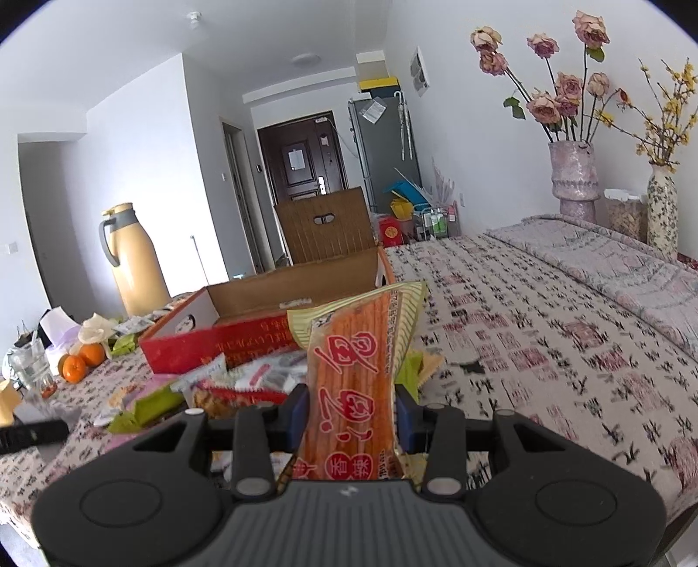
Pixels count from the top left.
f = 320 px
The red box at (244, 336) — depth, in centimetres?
34.5 cm

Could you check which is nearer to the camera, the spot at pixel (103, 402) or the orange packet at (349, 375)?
the orange packet at (349, 375)

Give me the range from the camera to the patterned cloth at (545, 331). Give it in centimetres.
32.1 cm

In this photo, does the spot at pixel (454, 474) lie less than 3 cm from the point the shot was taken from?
no

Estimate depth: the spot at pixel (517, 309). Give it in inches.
15.1 in

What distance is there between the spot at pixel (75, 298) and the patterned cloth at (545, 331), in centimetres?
448.2 cm

